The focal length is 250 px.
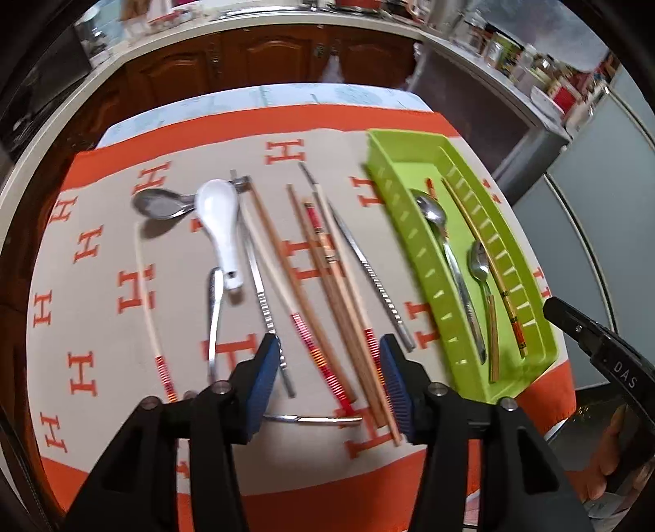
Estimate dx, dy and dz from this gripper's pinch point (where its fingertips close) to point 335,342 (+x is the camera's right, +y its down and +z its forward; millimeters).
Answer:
(7, 16, 63)

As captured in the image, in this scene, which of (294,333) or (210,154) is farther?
(210,154)

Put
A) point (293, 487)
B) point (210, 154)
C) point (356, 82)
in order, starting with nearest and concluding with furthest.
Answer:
point (293, 487)
point (210, 154)
point (356, 82)

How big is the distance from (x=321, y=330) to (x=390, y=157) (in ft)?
0.740

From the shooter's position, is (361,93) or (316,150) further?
(361,93)

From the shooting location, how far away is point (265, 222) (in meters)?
0.230

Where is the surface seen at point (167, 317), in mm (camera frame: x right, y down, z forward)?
(-136, 35, 183)

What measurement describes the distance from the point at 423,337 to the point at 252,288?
15.2cm

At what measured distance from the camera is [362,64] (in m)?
0.703

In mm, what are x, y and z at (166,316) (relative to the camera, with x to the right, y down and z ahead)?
(-137, 33, 183)

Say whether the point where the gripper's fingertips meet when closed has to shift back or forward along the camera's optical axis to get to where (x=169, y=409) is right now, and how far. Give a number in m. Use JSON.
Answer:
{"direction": "back", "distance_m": 0.067}

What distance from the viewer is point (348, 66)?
701 mm

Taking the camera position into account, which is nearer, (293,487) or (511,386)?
(293,487)

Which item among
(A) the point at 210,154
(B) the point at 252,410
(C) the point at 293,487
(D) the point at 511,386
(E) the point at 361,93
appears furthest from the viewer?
(E) the point at 361,93

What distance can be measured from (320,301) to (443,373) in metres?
0.126

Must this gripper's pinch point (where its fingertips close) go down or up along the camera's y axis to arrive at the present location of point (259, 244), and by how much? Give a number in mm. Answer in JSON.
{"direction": "up", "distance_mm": 64}

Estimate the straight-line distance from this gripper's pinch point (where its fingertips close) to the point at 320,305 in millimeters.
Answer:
75

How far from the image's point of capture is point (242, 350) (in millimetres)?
182

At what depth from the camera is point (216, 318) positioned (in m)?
0.188

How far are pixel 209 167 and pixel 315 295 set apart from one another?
19.8 cm

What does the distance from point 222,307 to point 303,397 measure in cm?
9.6

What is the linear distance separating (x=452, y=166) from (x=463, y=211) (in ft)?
0.201

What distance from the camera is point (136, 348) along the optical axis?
0.167 meters

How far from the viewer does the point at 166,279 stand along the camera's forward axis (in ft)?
0.642

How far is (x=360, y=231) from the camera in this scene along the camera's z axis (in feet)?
0.783

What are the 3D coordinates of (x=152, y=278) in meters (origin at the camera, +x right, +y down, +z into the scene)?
(-0.162, 0.001, 0.194)

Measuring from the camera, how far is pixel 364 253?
0.229 meters
